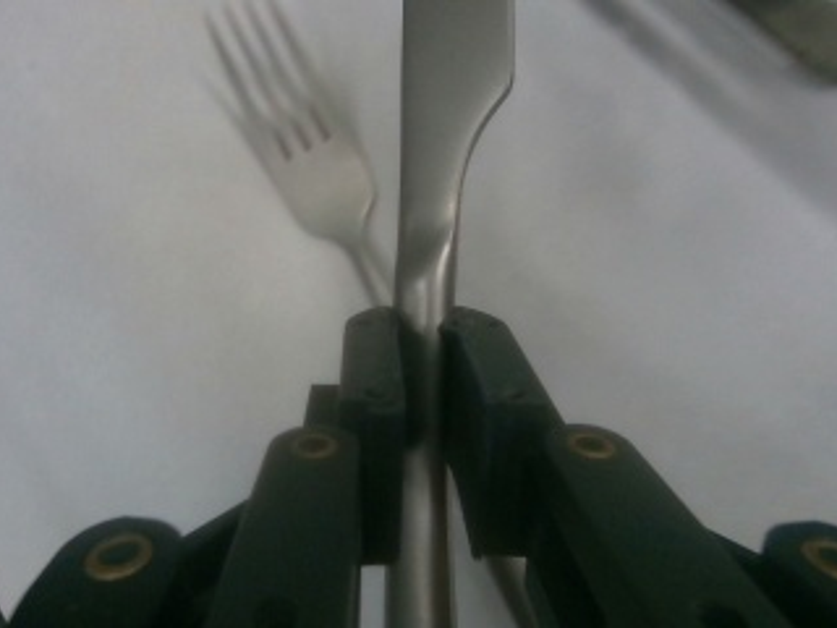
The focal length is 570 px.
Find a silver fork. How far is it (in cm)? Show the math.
Pixel: (299, 137)
Opposite edges: (268, 174), (347, 128)
Size in pixels = √((347 - 268)² + (174 - 128)²) = 91 px
Actual size ≈ 2.5 cm
Depth = focal length × actual size / size in pixels = 570 × 2.5 / 91 = 15.7 cm
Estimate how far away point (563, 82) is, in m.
0.15
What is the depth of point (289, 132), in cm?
15.9
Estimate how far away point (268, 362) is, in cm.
14.7
